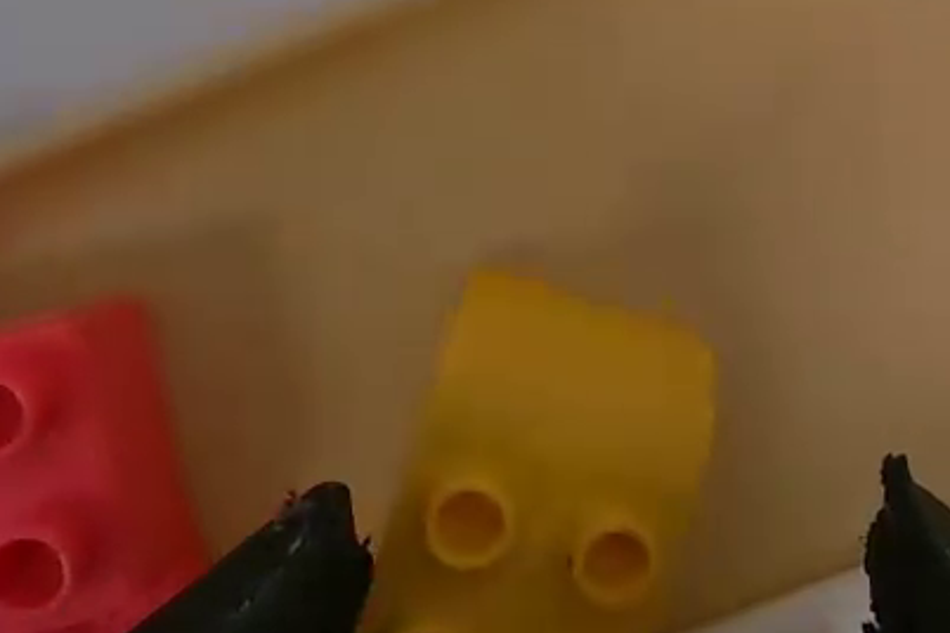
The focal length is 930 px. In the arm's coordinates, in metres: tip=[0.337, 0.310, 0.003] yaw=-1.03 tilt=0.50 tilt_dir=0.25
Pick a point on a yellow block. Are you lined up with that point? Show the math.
Yellow block: at (539, 435)
Going straight down, the gripper lands at: (607, 532)
Error right in the image ≈ -0.007 m
Error up in the image ≈ 0.010 m
Image right, in the arm's axes = (cos(yaw), sin(yaw)) = (cos(-1.03), sin(-1.03)) = (0.515, -0.857)
Image up, in the arm's axes = (-sin(yaw), cos(yaw)) = (0.857, 0.515)
Move = error right * image right + error up * image up = -0.007 * (0.515, -0.857) + 0.010 * (0.857, 0.515) = (0.005, 0.011) m
Target = tip + move = (0.337, 0.310) + (0.005, 0.011) = (0.342, 0.321) m
Length of the move = sqrt(0.005^2 + 0.011^2) = 0.012 m
Lined up (within 0.02 m)? 0.012 < 0.02, so yes
